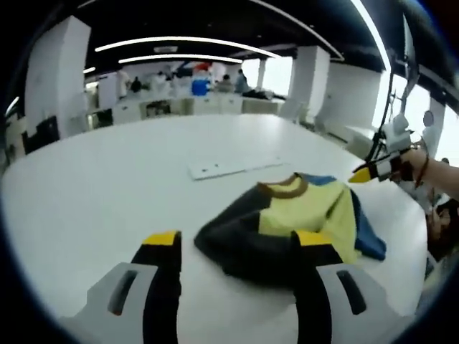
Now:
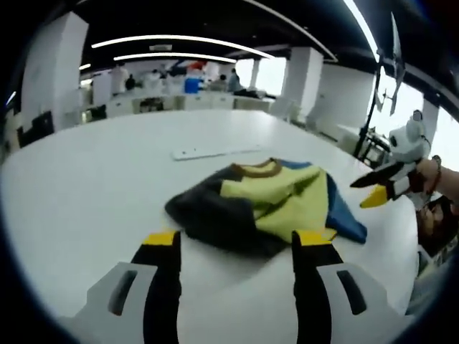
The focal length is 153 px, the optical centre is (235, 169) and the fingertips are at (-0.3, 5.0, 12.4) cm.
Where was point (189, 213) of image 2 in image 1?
[224, 250]
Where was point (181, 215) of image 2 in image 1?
[213, 250]
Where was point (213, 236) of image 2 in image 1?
[242, 269]
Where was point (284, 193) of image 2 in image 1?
[314, 217]
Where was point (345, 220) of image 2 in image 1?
[368, 238]
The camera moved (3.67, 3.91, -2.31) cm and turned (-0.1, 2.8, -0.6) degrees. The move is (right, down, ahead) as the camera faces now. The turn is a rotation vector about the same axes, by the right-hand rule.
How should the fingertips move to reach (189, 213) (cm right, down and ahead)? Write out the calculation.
In image 1: (224, 250)
Lens distortion: too large to triangulate
Depth by eye ≈ 18.4 cm
Right of the camera ≈ -5.9 cm
Down from the camera ≈ 5.7 cm
From the fingertips = (right, down, depth) - fingertips = (-5.9, 5.7, 18.4) - (-0.3, 5.0, 12.4) = (-5.6, 0.7, 6.0) cm
Would closing now pinch that exact spot? no
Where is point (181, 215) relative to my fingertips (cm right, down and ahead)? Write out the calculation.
In image 1: (213, 250)
Lens distortion: too large to triangulate
Depth by eye ≈ 19.0 cm
Right of the camera ≈ -7.2 cm
Down from the camera ≈ 6.2 cm
From the fingertips = (right, down, depth) - fingertips = (-7.2, 6.2, 19.0) - (-0.3, 5.0, 12.4) = (-6.9, 1.2, 6.6) cm
Would closing now pinch that exact spot? no
